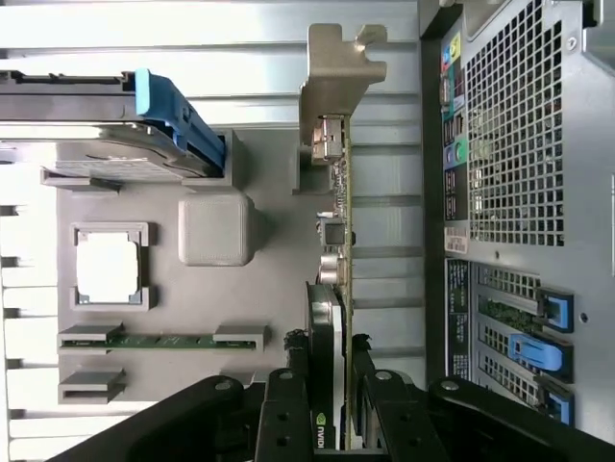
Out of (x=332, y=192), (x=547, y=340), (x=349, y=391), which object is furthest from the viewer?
(x=332, y=192)

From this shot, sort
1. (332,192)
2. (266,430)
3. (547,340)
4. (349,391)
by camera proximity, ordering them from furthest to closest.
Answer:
(332,192) > (547,340) > (349,391) > (266,430)

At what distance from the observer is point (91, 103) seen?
13.7 centimetres

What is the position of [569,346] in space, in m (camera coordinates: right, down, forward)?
(0.105, 0.044, 0.150)

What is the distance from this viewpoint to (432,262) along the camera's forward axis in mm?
280

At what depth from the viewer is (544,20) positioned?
161 mm

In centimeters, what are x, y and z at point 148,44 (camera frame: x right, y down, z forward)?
(-12.2, -14.7, 28.9)

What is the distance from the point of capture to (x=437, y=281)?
28.0cm

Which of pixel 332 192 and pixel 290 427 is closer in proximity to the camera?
pixel 290 427

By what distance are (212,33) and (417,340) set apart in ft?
0.937

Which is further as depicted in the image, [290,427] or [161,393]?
[161,393]

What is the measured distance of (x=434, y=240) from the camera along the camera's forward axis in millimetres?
279

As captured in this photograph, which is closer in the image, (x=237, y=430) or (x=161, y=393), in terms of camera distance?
(x=237, y=430)

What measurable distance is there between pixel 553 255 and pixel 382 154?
0.517 feet

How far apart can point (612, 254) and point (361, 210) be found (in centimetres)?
17.9

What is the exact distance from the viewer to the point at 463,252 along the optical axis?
0.811 feet

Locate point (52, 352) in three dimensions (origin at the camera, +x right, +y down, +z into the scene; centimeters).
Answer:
(-20.0, 9.2, 29.4)

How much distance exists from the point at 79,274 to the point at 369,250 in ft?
0.704

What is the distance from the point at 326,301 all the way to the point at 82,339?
20.9 cm

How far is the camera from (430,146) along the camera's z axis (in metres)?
0.276

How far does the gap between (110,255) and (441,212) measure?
0.243 metres

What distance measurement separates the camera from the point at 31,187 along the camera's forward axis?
0.952ft

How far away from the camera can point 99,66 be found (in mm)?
289
